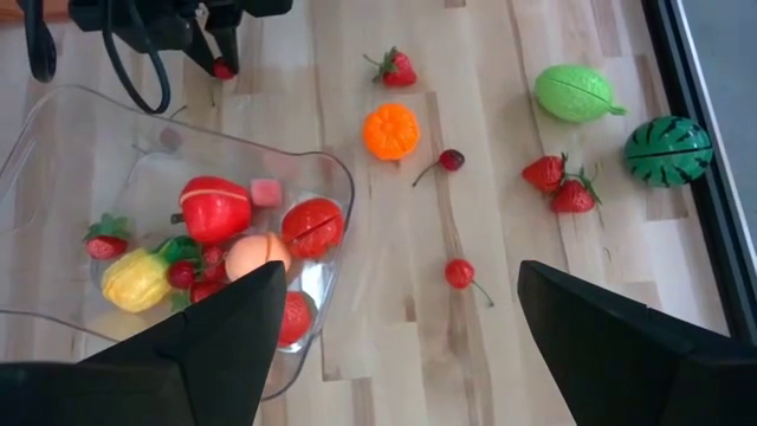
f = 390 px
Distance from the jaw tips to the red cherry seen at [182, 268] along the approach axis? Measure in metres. 0.193 meters
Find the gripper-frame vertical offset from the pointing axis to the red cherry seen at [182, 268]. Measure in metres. down: 0.104 meters
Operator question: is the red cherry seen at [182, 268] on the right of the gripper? no
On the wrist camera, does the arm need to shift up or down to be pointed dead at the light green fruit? up
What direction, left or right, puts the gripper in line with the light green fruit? right
